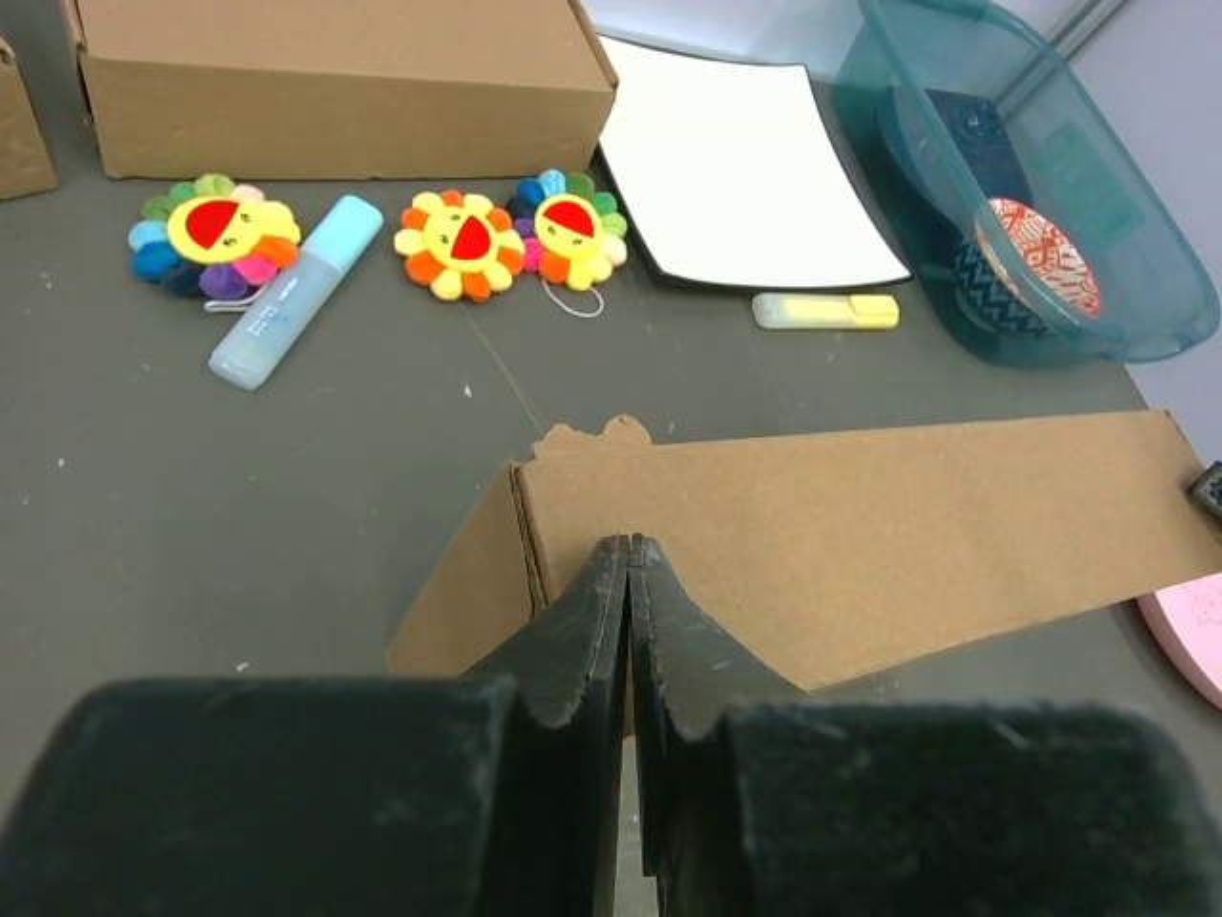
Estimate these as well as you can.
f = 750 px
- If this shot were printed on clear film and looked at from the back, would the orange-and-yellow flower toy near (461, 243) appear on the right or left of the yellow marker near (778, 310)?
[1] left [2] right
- [2]
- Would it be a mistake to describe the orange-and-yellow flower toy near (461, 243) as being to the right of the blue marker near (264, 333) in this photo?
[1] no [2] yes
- [1]
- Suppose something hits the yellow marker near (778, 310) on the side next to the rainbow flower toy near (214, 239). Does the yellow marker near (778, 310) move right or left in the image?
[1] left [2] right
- [2]
